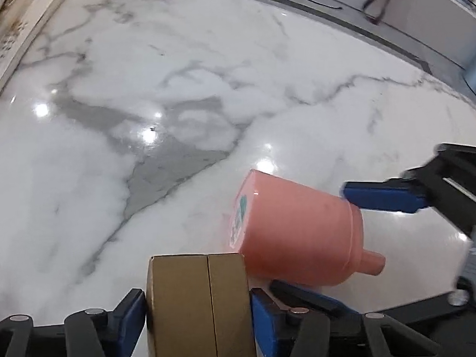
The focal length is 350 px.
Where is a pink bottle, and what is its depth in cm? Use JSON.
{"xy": [294, 232], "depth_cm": 17.0}
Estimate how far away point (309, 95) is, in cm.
29.9
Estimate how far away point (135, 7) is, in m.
0.324
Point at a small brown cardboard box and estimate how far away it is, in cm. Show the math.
Pixel: (199, 320)
Edge pixels: (147, 323), (251, 315)
Apparent size = √((251 − 147)² + (323 − 315)²) = 104 px
Real size ≈ 4.0 cm
Distance from the camera = focal length × real size ÷ apparent size = 350 × 4.0 ÷ 104 = 13.5 cm
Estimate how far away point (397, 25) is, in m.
1.248
